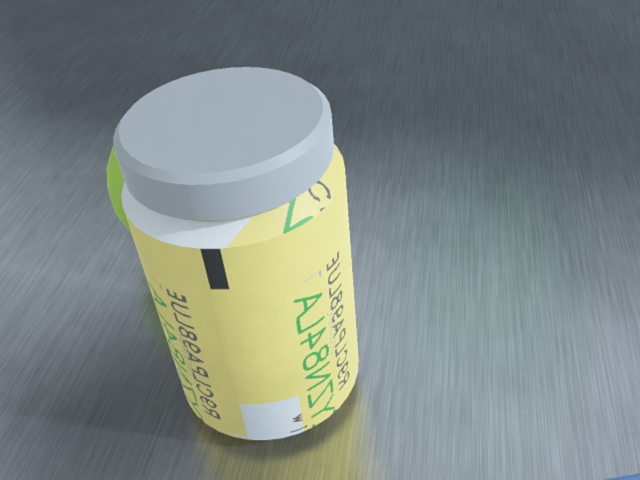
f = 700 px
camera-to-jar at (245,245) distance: 176 mm
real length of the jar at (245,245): 118 mm
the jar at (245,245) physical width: 60 mm
